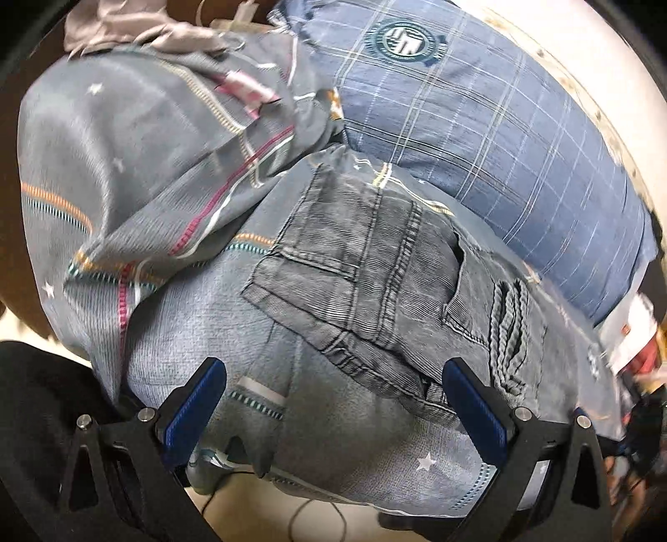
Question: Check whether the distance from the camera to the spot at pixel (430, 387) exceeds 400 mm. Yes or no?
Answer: No.

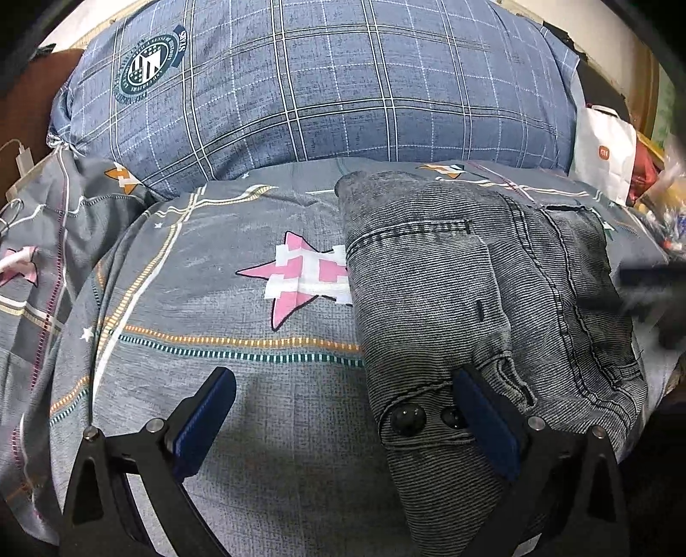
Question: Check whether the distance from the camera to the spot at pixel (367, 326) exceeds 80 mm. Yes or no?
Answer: Yes.

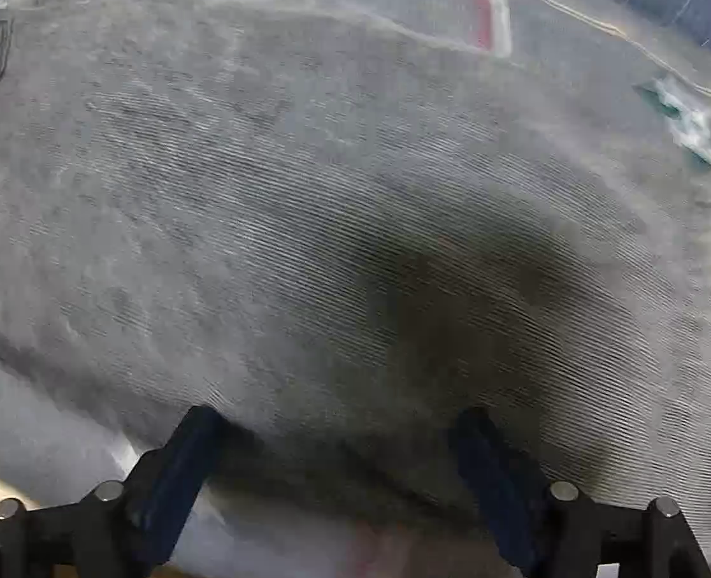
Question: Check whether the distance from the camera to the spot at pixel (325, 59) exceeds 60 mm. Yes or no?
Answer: Yes.

